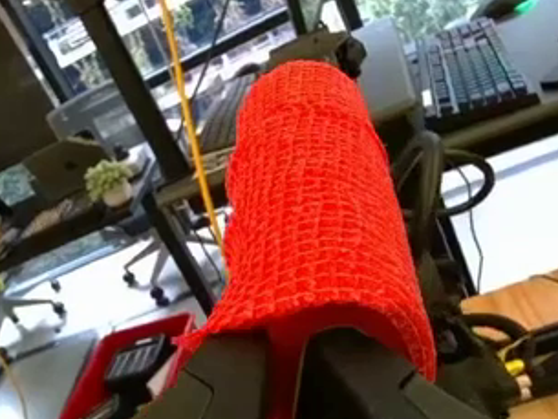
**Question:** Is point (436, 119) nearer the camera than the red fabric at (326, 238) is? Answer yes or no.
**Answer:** No

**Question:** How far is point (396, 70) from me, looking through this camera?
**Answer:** The z-distance from the camera to point (396, 70) is 103.3 centimetres.

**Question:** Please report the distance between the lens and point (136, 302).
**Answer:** The camera is separated from point (136, 302) by 293.7 centimetres.

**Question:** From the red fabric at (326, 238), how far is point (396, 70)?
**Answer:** Point (396, 70) lies at a distance from the red fabric at (326, 238) of about 98.0 centimetres.

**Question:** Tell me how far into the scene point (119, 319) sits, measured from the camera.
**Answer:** Point (119, 319) is at a depth of 286.1 centimetres.

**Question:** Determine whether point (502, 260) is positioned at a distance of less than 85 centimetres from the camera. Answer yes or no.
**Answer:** No

